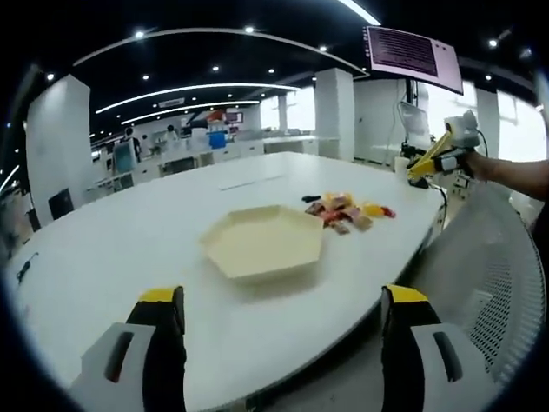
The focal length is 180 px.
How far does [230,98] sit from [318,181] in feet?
21.56

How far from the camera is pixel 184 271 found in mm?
263

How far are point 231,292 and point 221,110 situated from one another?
662.8cm

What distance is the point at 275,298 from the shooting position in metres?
0.21

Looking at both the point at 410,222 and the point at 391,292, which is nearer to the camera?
the point at 391,292

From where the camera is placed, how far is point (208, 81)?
4070mm

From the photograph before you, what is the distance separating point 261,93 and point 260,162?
578.8cm

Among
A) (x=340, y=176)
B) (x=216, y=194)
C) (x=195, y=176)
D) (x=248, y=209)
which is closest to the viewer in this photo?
(x=248, y=209)

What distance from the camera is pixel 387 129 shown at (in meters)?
3.84

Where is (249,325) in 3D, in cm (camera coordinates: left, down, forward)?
(3.0, 13.6, 17.7)

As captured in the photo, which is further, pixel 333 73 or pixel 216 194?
pixel 333 73

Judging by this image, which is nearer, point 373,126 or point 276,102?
point 373,126

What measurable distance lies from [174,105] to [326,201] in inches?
264.41

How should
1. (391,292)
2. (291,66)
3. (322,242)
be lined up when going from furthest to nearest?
(291,66) → (322,242) → (391,292)

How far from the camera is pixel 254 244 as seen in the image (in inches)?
12.64

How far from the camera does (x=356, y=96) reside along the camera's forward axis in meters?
4.26

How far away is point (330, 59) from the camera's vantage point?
3.20 m

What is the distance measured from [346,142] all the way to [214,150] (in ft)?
10.60

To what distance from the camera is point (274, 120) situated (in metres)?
5.60

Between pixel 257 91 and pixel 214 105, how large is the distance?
1.58 meters

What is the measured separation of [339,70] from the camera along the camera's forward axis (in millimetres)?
3430

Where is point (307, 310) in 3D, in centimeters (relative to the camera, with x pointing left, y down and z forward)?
(-3.8, 12.5, 19.1)

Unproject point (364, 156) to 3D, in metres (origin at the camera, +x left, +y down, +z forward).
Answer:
(-2.547, -1.412, 4.658)
